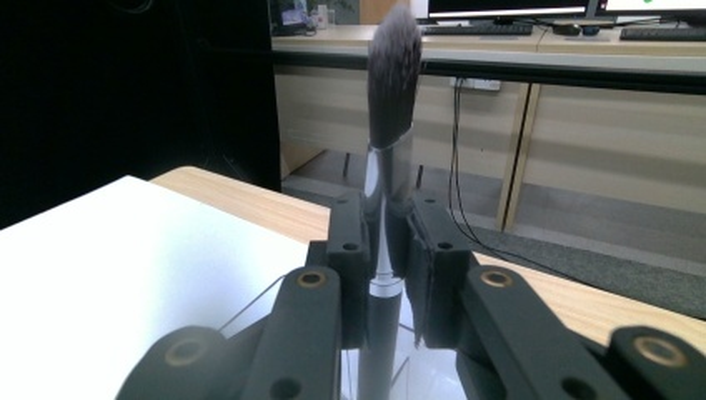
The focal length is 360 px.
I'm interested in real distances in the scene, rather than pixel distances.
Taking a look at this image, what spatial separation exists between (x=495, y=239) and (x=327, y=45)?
1.05 meters

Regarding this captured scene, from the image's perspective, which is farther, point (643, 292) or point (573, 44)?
point (643, 292)

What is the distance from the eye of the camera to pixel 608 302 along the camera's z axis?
0.34 m

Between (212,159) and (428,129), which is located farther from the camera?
(212,159)

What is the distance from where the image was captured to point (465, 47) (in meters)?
1.18

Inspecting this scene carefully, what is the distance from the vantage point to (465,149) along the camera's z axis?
1404 mm

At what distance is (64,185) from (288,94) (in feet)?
3.05

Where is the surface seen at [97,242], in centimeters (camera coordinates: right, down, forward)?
(-30.5, 5.1, 43.1)

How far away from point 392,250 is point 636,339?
2.01 inches

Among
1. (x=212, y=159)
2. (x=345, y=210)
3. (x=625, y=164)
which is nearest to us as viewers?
(x=345, y=210)

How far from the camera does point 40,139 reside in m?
1.13

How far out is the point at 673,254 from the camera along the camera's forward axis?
1.36 metres

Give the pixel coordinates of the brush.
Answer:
(395, 75)

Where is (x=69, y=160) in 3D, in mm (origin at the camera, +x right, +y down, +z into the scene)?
(-954, -133, 1211)

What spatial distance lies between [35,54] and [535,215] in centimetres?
191.3

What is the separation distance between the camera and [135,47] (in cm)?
130.7

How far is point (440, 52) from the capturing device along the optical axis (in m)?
1.01

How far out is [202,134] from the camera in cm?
155.4
